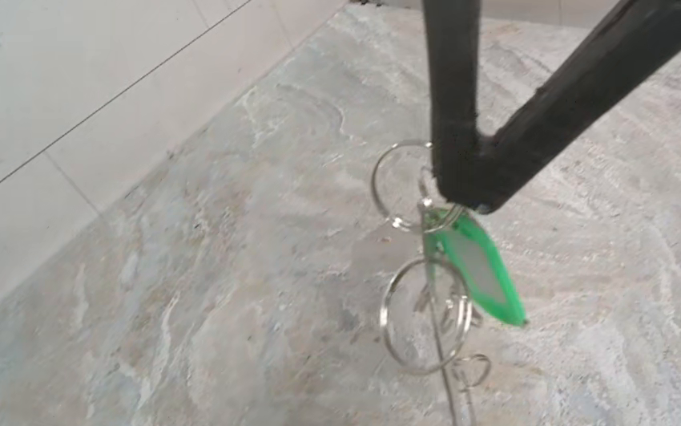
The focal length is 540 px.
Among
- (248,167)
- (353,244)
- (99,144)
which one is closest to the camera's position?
(353,244)

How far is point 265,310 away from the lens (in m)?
0.46

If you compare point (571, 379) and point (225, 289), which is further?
point (225, 289)

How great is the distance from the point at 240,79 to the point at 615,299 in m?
0.54

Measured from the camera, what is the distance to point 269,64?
2.473ft

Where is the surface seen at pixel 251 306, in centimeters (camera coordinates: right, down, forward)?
(-6.5, 6.8, 46.6)

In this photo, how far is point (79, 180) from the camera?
628 millimetres

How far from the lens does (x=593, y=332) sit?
0.34m

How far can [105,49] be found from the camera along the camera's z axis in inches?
24.05

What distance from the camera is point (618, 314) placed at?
13.39 inches

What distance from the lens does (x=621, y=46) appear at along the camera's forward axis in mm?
89

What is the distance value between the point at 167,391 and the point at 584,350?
11.73 inches

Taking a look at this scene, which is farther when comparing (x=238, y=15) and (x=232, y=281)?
(x=238, y=15)

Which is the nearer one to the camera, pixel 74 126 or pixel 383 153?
pixel 383 153

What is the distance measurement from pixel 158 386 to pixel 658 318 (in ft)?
1.18

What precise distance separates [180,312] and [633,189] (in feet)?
1.25

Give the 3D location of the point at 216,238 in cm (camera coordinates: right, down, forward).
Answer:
(-10.5, 1.9, 53.6)

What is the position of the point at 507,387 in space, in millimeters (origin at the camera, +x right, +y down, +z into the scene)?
(109, 105, 342)

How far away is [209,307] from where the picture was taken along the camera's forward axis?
48.2 centimetres

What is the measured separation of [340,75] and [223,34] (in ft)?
0.49

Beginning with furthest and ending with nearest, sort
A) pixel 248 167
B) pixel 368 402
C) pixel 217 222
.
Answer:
pixel 248 167 → pixel 217 222 → pixel 368 402

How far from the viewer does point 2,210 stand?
0.59 meters

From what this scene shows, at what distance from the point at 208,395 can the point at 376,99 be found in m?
0.32
